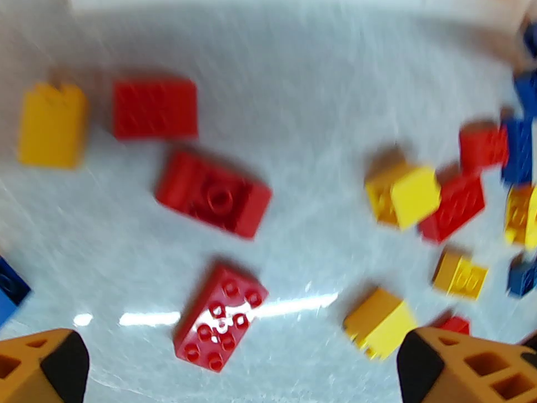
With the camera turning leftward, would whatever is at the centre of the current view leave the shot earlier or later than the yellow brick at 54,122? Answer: earlier
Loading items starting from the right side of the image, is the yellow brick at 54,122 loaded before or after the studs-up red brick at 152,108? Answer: after
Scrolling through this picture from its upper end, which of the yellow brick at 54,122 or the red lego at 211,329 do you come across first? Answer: the yellow brick
